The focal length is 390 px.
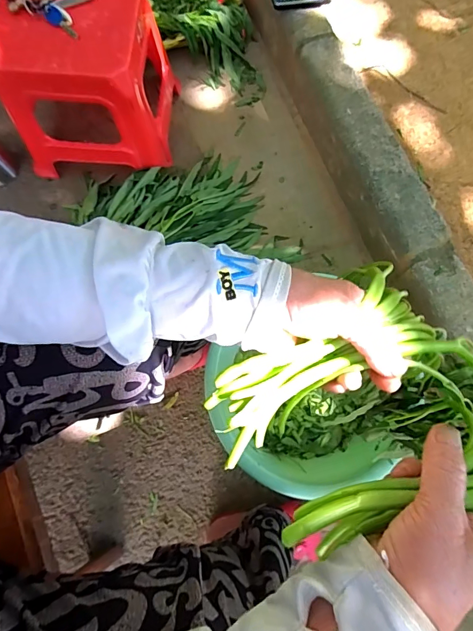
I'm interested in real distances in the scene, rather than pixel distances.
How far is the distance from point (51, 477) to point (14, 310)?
22.37 inches

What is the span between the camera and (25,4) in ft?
2.003

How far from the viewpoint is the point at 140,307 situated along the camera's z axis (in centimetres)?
24.1

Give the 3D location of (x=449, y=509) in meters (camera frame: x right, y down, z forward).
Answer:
(0.118, 0.105, 0.211)

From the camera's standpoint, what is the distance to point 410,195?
0.661 m

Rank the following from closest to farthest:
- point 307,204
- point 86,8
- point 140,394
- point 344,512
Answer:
point 344,512 < point 140,394 < point 86,8 < point 307,204

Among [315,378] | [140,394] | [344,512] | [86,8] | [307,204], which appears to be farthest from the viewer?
[307,204]

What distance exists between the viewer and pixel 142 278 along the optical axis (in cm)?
24.0

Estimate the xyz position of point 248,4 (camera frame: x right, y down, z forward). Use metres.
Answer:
(0.033, -0.736, 0.878)

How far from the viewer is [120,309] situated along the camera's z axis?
0.239 meters

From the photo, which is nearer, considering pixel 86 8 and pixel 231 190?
pixel 86 8

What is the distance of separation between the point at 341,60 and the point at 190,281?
73.2 centimetres

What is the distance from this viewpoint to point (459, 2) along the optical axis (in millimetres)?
852

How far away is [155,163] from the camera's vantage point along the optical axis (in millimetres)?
777

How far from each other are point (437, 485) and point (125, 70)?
696mm

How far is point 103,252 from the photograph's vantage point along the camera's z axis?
242 mm

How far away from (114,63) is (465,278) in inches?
26.32

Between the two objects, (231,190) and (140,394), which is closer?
(140,394)

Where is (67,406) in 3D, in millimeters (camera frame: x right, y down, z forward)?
(-130, 69, 319)

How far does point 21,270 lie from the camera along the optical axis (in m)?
0.234

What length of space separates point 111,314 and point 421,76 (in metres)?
0.911

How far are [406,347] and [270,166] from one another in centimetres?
66.2

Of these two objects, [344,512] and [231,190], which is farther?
[231,190]
